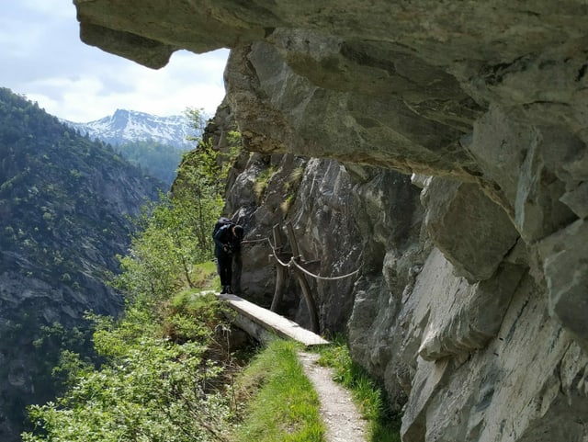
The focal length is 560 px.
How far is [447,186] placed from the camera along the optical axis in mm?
5129

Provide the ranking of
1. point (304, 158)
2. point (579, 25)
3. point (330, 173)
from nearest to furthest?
point (579, 25) < point (330, 173) < point (304, 158)

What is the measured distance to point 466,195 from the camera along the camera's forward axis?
487 cm

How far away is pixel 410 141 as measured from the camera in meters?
4.19

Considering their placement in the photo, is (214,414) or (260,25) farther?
(214,414)

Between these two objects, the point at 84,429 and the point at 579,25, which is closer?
the point at 579,25

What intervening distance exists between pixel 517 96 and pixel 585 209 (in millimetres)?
631

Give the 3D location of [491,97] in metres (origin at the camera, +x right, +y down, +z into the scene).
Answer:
(1.00, -0.62, 2.81)

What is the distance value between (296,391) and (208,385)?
12.6 ft

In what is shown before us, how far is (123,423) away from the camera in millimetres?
8422

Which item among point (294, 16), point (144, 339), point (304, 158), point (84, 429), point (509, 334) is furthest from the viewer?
point (304, 158)

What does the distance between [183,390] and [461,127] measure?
282 inches

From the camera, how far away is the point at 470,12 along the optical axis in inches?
89.8

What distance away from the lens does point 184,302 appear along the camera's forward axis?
17.0 metres

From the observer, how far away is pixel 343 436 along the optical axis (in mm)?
8117

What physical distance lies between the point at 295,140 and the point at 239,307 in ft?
33.6

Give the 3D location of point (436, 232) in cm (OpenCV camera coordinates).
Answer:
(128, 10, 500)

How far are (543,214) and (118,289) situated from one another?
28.6 meters

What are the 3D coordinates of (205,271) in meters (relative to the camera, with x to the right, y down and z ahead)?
(-3.59, 2.05, 22.59)

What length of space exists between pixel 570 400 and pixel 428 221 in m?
2.26

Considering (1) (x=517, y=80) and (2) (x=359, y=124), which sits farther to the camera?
(2) (x=359, y=124)

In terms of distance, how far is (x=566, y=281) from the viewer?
269cm

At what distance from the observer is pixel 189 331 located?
45.5 ft
